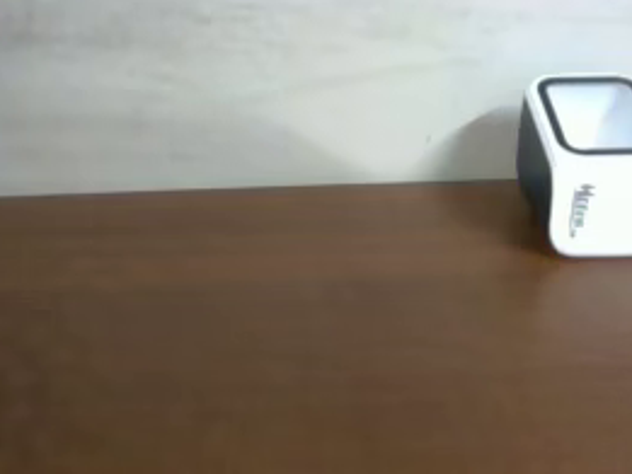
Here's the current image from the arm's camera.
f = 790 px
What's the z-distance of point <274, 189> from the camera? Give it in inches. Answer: Roughly 24.8 in
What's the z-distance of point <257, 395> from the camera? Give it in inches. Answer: Roughly 15.5 in
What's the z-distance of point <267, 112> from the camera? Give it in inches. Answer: Roughly 24.2 in
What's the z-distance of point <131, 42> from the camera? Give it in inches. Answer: Roughly 23.0 in
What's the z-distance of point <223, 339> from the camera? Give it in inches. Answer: Roughly 17.2 in
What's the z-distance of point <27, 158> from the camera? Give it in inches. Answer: Roughly 24.4 in
